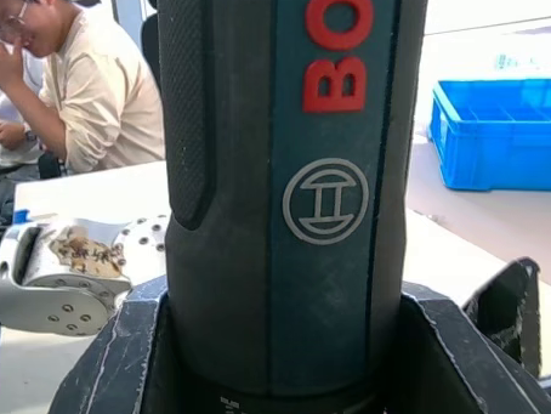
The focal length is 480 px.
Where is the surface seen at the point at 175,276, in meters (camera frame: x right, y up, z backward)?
(-0.015, -0.010, -0.070)

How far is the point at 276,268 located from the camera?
62mm

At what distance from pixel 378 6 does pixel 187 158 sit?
0.098 feet

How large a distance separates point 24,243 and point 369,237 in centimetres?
24.4

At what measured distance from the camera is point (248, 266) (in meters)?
0.062

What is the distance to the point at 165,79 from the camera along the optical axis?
0.211 feet

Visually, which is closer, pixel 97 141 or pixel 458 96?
pixel 458 96

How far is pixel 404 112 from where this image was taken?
0.207 ft

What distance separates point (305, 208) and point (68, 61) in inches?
42.27

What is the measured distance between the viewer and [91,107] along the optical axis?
3.230 feet

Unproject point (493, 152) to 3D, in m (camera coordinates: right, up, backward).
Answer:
(0.231, 0.057, -0.517)

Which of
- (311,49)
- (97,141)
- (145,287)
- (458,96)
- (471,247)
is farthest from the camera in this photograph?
(97,141)

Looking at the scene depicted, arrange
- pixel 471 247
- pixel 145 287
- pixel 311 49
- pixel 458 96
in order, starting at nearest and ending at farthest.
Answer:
pixel 311 49 < pixel 145 287 < pixel 471 247 < pixel 458 96

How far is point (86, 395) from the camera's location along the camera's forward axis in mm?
57

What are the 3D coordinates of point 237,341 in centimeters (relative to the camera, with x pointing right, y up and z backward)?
(-0.5, -1.9, -6.6)

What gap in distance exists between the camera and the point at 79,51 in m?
0.976

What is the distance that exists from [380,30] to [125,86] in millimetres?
1055

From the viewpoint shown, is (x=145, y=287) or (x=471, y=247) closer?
(x=145, y=287)

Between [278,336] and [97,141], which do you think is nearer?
[278,336]

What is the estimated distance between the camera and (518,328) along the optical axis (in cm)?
15.0

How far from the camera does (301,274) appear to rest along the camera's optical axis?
6.2 cm

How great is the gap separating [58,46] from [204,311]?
3.637 ft

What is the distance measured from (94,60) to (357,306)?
3.402 ft
